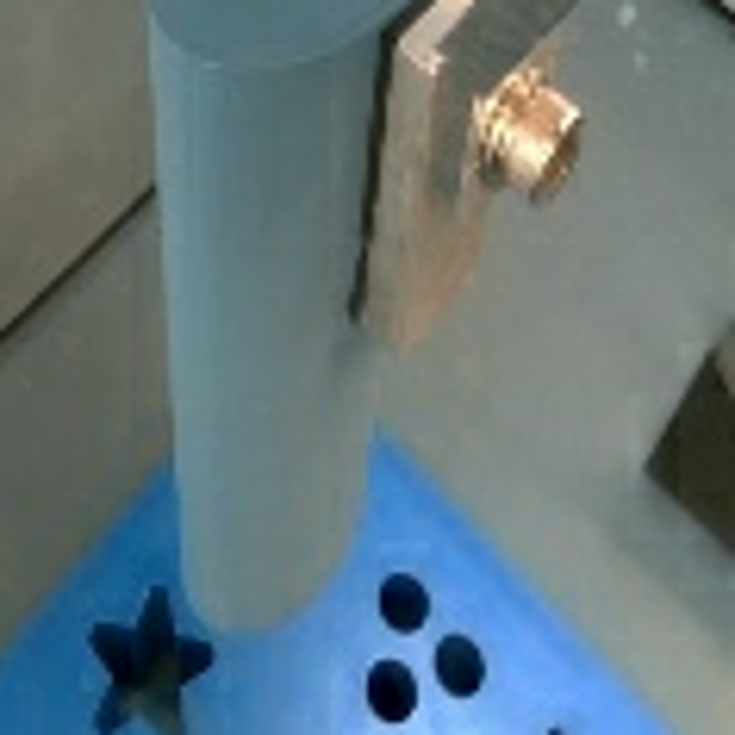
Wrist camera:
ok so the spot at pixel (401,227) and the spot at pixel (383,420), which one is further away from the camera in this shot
the spot at pixel (383,420)
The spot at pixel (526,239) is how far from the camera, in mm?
516 mm
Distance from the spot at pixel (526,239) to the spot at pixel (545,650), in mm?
197 mm
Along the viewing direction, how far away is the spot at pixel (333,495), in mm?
166 mm
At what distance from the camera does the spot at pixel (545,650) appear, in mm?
367 mm
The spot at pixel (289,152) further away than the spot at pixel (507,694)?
nope
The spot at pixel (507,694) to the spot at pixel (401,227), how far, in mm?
258 mm
